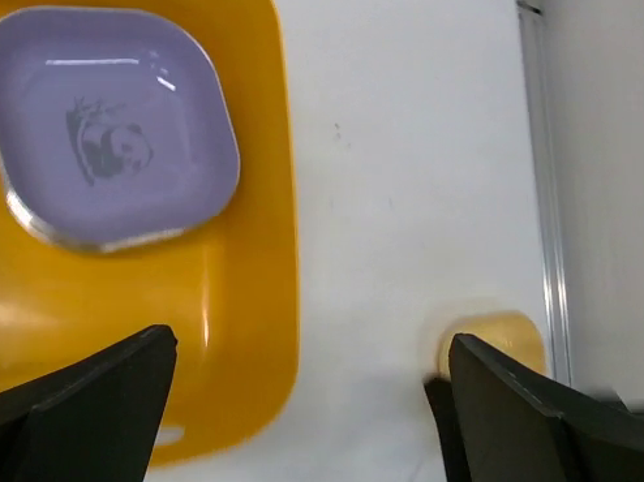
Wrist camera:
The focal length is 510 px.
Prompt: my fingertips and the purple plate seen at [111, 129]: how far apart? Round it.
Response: It's 11 inches.

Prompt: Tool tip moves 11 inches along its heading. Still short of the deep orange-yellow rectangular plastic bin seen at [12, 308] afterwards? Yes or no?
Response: No

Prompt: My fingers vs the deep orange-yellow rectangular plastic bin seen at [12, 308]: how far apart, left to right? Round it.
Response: 8 inches left.

